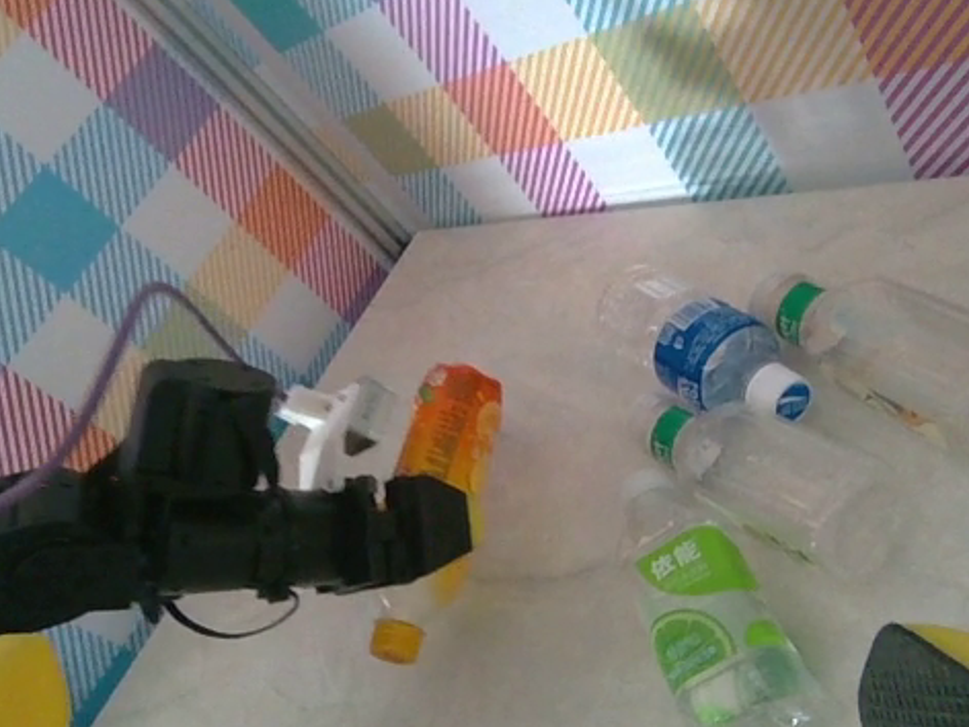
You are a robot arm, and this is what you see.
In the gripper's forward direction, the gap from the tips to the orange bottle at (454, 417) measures 0.397 m.
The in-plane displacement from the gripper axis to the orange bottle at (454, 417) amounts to 0.001 m left and 0.193 m down.
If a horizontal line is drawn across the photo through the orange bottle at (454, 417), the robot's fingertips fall below it.
